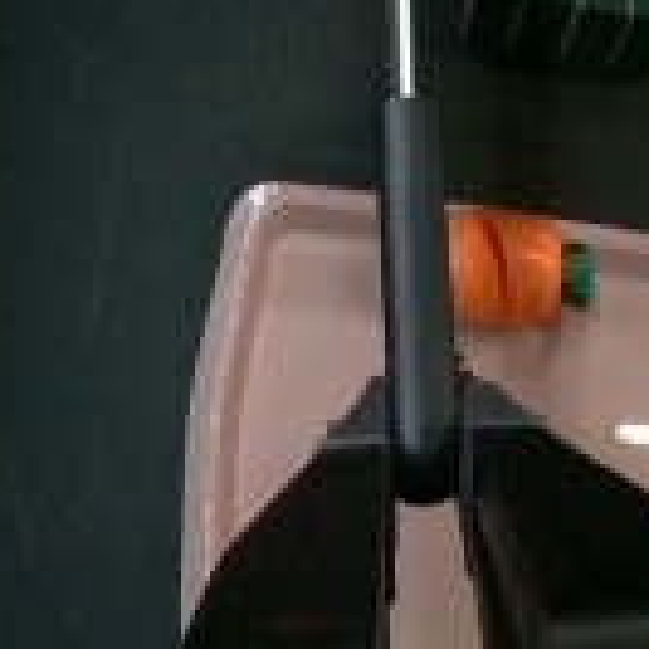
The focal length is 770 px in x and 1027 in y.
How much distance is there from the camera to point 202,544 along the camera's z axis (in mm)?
283

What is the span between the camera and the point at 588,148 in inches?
12.40

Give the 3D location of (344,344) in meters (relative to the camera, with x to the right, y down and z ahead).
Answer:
(0.008, 0.006, 0.305)

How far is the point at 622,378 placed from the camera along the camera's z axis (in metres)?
0.296

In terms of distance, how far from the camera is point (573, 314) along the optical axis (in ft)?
0.989

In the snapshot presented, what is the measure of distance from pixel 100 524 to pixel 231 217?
10.1 cm

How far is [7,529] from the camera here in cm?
29.9

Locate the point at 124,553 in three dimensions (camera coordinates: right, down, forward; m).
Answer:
(-0.073, 0.064, 0.295)

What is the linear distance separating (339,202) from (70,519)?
13.6cm

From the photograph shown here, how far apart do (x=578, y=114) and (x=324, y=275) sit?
12.1cm

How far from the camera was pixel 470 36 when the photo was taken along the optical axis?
1.054 ft

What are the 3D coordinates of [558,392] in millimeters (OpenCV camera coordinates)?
(93, 20, 296)

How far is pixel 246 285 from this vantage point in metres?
0.304

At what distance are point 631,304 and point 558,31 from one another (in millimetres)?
90

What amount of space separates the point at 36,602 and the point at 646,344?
24.6 cm

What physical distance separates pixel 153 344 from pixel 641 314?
0.643ft

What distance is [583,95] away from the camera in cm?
31.9

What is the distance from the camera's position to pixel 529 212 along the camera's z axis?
1.021 feet
